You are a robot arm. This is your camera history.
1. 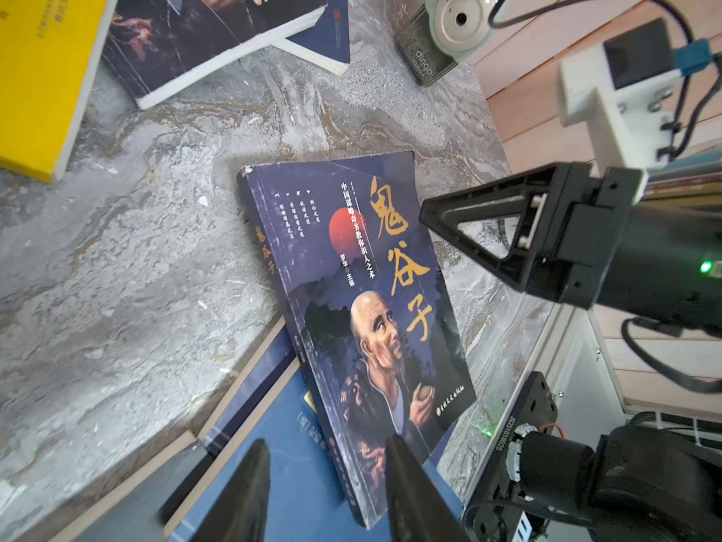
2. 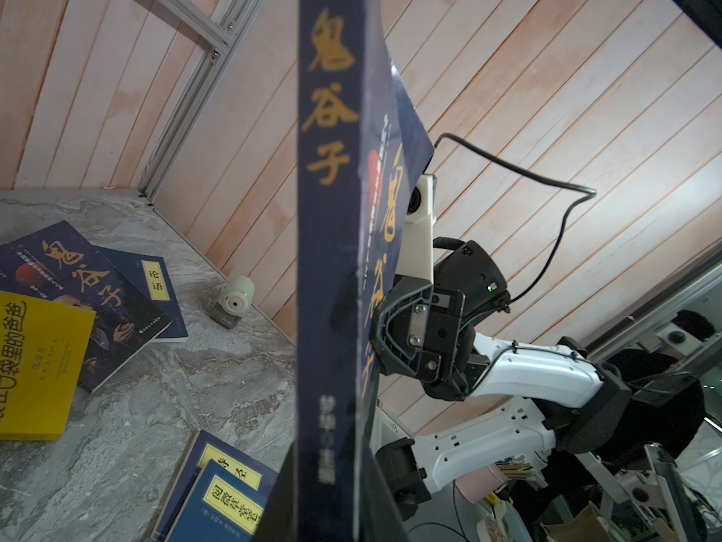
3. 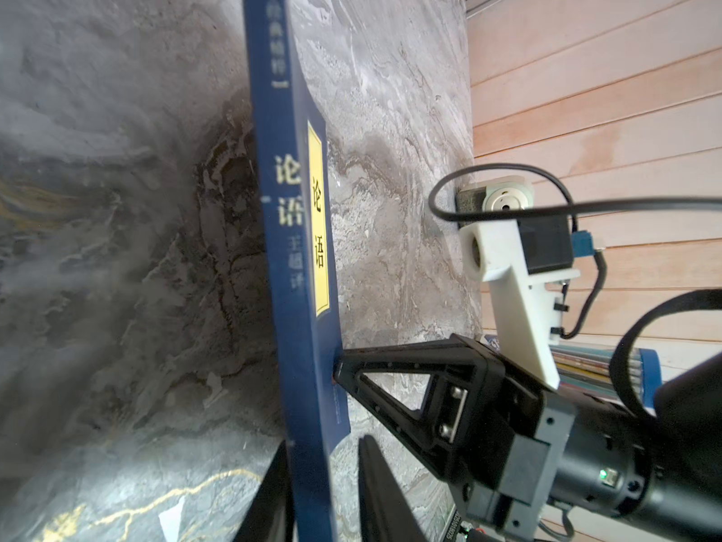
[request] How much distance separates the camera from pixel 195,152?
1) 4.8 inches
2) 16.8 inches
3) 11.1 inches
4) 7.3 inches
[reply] 1)
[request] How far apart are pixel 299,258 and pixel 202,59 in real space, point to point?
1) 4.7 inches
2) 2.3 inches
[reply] 1)
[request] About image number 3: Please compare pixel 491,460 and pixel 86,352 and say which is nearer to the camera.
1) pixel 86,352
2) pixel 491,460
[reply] 1)
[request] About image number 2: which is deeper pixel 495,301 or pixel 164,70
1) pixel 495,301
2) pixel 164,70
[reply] 2)
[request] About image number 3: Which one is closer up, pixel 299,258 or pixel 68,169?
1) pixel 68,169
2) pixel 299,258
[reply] 2)
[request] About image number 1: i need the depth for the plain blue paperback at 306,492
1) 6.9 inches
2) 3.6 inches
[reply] 1)
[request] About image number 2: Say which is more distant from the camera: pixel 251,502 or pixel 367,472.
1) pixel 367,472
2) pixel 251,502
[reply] 2)
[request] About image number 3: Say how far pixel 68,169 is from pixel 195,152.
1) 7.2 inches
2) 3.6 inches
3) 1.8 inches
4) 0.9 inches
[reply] 3)
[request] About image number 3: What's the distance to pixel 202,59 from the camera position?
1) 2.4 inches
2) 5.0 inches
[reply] 2)
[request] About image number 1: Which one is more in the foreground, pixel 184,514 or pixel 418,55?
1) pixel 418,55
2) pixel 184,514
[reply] 2)
